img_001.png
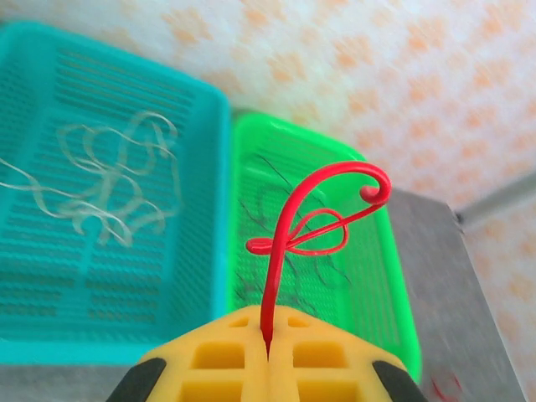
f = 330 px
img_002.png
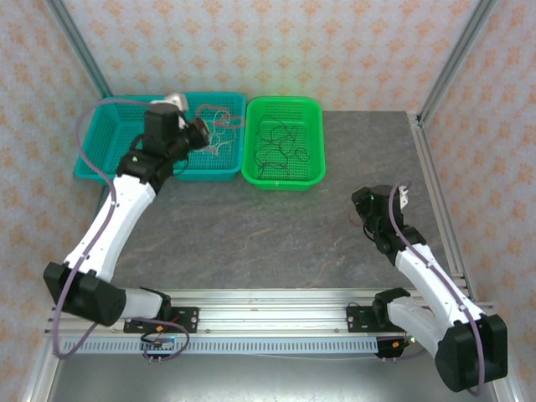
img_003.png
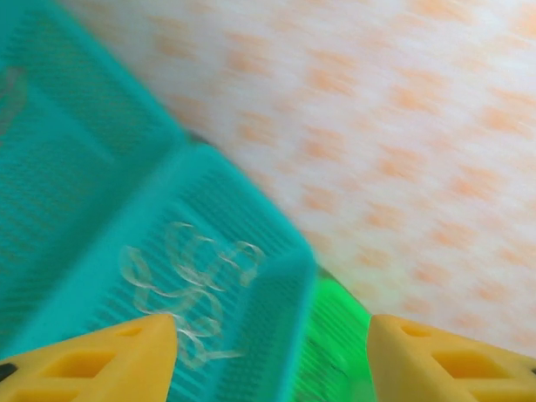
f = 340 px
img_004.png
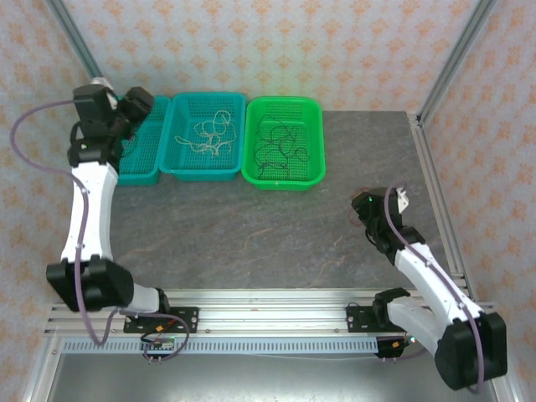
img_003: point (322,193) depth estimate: 490 mm
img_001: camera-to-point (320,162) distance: 556 mm
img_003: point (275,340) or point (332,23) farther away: point (275,340)
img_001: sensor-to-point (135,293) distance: 377 mm
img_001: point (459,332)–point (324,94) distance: 498 mm
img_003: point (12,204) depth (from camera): 360 mm
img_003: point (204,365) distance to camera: 446 mm
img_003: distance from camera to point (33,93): 415 mm
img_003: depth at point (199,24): 376 mm
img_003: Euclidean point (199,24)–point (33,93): 224 mm
